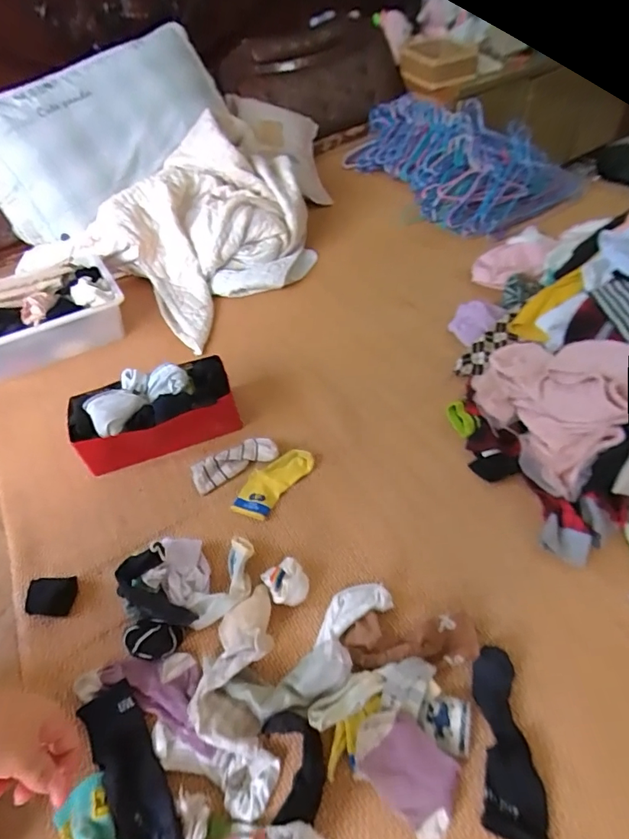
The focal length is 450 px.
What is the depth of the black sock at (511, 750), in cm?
51.2
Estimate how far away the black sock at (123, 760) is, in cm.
51.8
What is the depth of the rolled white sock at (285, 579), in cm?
64.7
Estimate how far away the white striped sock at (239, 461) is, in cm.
80.5
